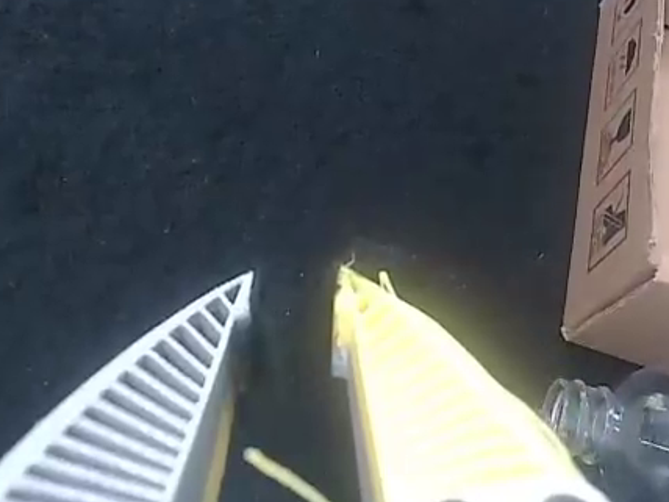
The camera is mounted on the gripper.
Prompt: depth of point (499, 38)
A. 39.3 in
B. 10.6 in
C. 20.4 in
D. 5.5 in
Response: B. 10.6 in

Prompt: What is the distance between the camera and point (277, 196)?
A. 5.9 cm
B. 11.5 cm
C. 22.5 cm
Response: C. 22.5 cm

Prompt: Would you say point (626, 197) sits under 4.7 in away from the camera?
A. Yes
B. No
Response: B. No

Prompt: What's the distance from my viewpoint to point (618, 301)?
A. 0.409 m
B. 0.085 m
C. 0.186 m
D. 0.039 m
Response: C. 0.186 m

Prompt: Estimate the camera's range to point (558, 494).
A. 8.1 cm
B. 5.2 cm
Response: A. 8.1 cm

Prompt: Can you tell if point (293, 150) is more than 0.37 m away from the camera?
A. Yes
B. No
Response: B. No

